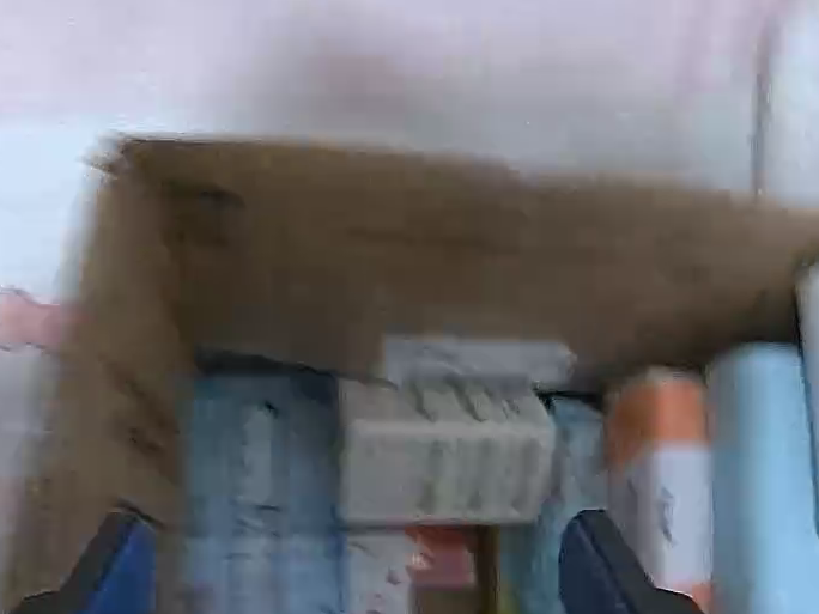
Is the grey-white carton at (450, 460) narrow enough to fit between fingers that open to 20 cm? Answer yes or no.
Yes.
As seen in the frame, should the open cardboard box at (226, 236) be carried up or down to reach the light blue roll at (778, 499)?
Down.
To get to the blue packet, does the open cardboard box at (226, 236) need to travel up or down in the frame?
Down.
